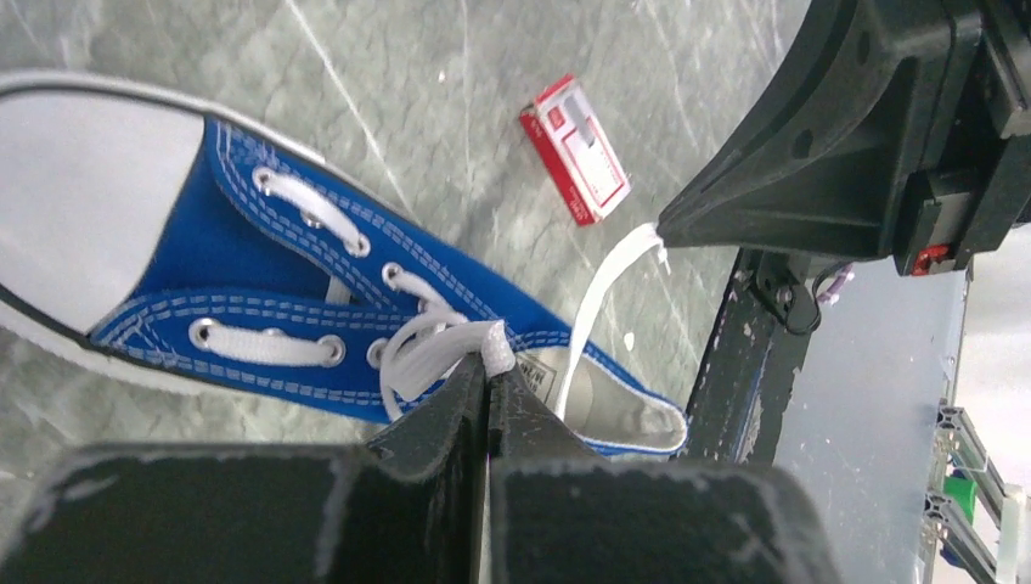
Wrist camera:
Operator: I'd like the distance from the camera to the small red-and-white packet seen at (559, 121). Measure in mm. Roughly is fine.
Robot: 269
Operator: Along whichever side is longest, how long is the small red-and-white packet seen at (559, 121), in mm? Roughly is fine.
Robot: 71
